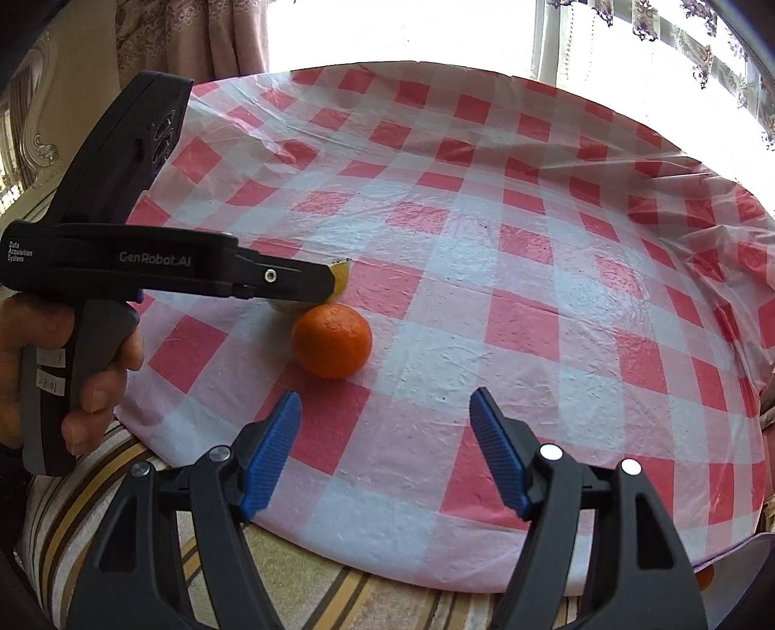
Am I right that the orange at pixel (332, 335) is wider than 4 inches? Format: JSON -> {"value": false}
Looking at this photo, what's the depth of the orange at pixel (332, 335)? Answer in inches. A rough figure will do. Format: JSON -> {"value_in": 6}
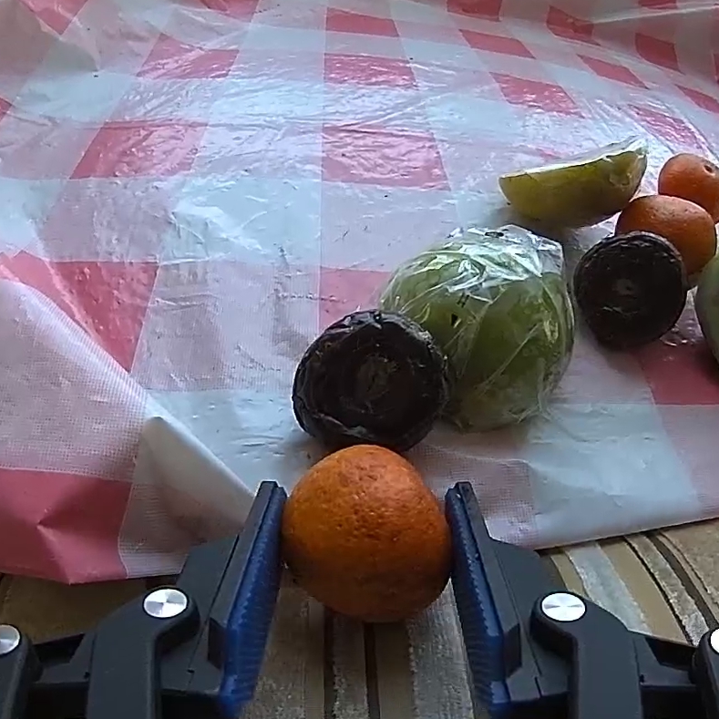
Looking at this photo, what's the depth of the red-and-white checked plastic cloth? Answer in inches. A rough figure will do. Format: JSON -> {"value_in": 10}
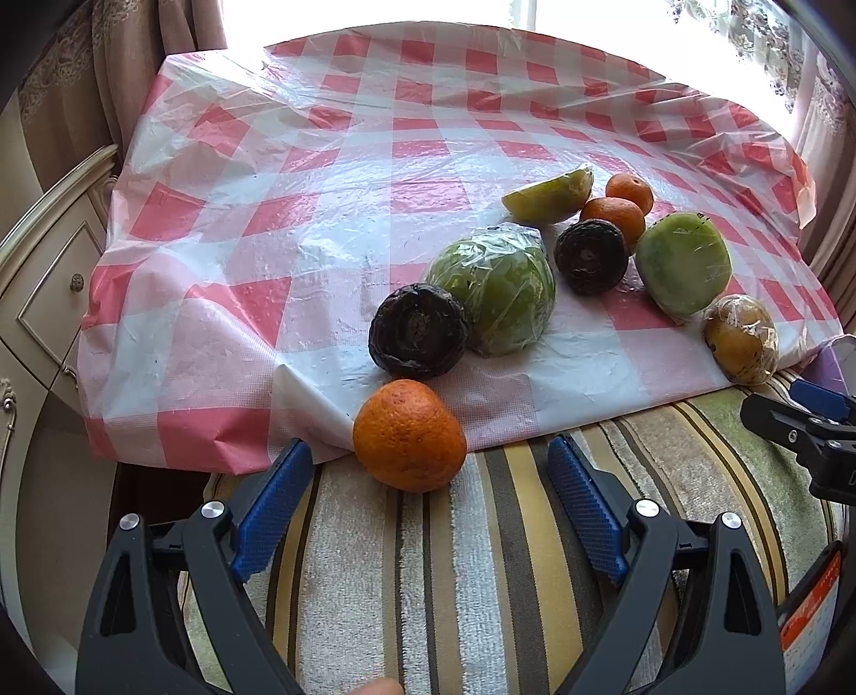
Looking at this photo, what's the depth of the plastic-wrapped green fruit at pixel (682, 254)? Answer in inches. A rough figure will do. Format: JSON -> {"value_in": 5}
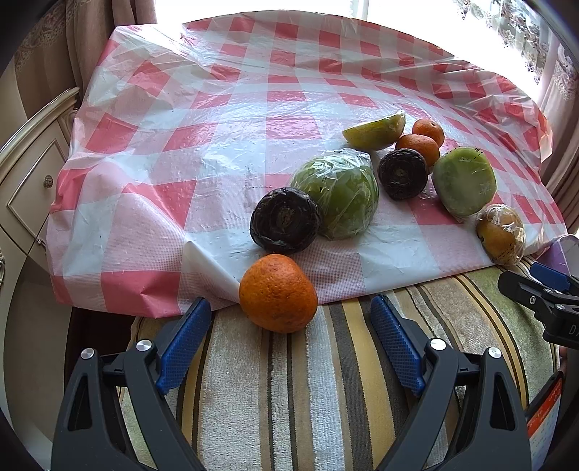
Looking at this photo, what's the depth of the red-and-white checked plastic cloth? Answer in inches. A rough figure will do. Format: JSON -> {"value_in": 9}
